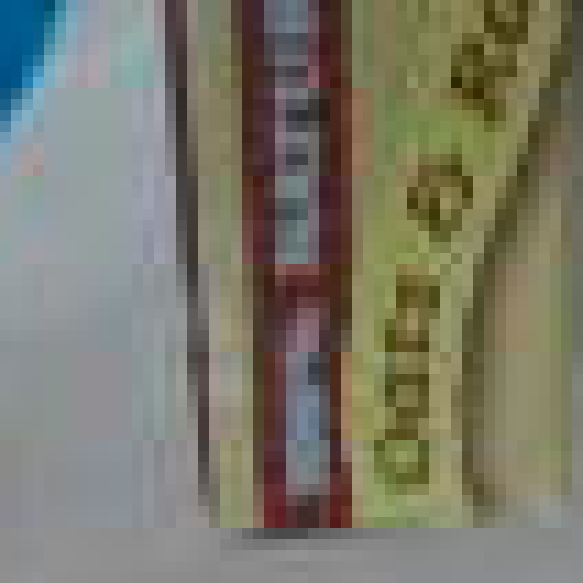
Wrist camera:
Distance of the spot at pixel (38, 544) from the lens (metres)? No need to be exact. Roughly 0.31 metres.
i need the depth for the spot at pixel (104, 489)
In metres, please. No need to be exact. 0.31 metres.
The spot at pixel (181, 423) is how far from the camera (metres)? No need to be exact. The camera is 0.30 metres from the spot at pixel (181, 423).
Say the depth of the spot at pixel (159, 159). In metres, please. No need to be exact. 0.27 metres, roughly.
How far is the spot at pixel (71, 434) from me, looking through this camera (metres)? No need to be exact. Somewhere near 0.30 metres.
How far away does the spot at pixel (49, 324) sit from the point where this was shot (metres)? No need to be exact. I'd estimate 0.29 metres.
